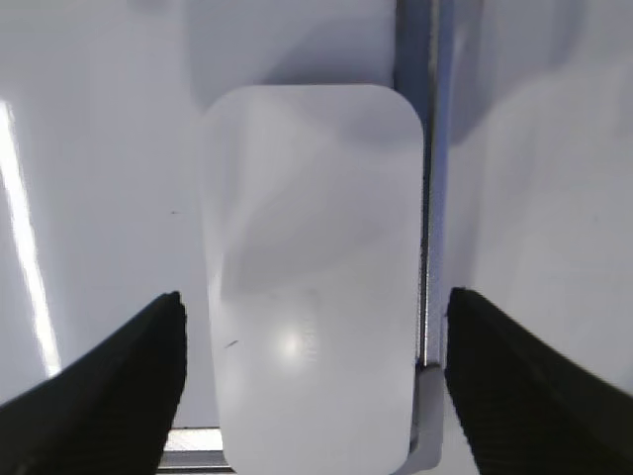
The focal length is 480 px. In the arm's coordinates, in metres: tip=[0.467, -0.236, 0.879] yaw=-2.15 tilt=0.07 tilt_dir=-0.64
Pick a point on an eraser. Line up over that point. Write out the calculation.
Eraser: pixel (312, 268)
Where the gripper would land: (312, 274)
Gap right in the image ≈ 0.000 m
Gap up in the image ≈ 0.002 m
Image right, in the arm's axes = (cos(yaw), sin(yaw)) = (cos(-2.15), sin(-2.15)) = (-0.547, -0.837)
Image up, in the arm's axes = (-sin(yaw), cos(yaw)) = (0.837, -0.547)
Move = gap right * image right + gap up * image up = 0.000 * (-0.547, -0.837) + 0.002 * (0.837, -0.547) = (0.002, -0.001) m
Goal = tip + move = (0.467, -0.236) + (0.002, -0.001) = (0.469, -0.237) m
Distance to move = sqrt(0.002^2 + (-0.001)^2) = 0.002 m
Lined up already (within 0.02 m)? 0.002 < 0.02, so yes
